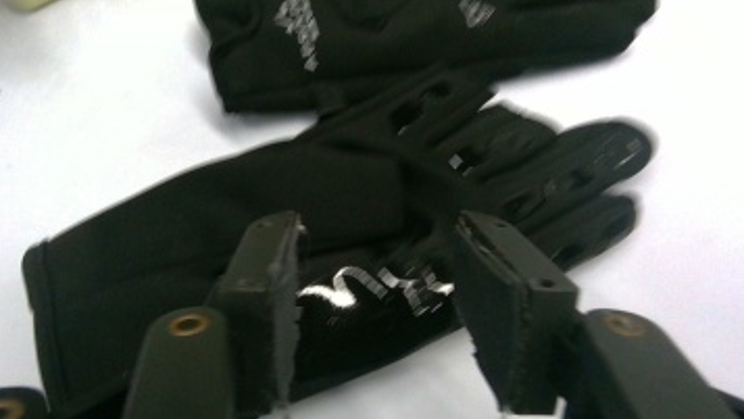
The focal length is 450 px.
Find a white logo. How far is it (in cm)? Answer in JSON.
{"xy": [294, 17], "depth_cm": 19.7}
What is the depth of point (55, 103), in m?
0.21
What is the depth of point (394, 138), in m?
0.17
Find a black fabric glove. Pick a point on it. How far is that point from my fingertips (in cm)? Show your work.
Where the fingertips would meet: pixel (374, 249), depth ≈ 11.2 cm
Black fabric glove: pixel (321, 34), depth ≈ 19.3 cm
Forward = object depth - fingertip depth = 19.3 - 11.2 = 8.1 cm
Right of the fingertips ≈ -1.6 cm
Down from the fingertips ≈ -8.7 cm
Straight-line distance = √(forward² + right² + down²) = √(8.1² + (-1.6)² + (-8.7)²) = 12.0 cm
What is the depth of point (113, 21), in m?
0.24
